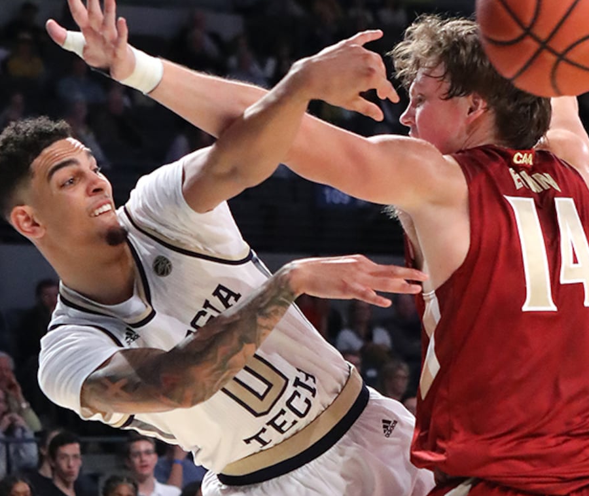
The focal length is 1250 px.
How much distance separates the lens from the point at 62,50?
12161 millimetres

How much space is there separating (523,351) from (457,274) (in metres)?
0.24

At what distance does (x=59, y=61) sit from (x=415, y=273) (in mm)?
9541

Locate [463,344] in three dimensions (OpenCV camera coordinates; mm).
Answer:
(414, 236, 3056)

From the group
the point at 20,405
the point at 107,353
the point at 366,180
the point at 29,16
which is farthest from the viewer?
the point at 29,16

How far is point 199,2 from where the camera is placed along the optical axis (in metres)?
14.3

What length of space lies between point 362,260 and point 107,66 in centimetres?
85

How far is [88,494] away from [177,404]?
427 centimetres

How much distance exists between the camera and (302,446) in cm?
375

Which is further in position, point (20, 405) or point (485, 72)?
point (20, 405)

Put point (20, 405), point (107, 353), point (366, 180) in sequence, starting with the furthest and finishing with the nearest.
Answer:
point (20, 405)
point (107, 353)
point (366, 180)

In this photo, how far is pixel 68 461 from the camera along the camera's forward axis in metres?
7.31

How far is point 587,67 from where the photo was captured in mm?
3099

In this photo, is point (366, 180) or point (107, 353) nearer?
point (366, 180)

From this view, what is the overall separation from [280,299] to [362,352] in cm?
655

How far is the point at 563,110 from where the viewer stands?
3.87m

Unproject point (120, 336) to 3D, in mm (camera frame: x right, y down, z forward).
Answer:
(-510, 258, 3688)

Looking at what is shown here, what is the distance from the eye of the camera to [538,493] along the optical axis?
10.0 ft

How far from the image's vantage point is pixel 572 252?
3.14 metres

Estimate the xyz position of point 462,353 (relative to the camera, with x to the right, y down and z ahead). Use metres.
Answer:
(0.41, 0.26, 3.06)

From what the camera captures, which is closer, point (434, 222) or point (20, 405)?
point (434, 222)

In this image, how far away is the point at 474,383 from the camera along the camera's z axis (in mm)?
3041

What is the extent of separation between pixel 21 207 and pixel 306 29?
999cm
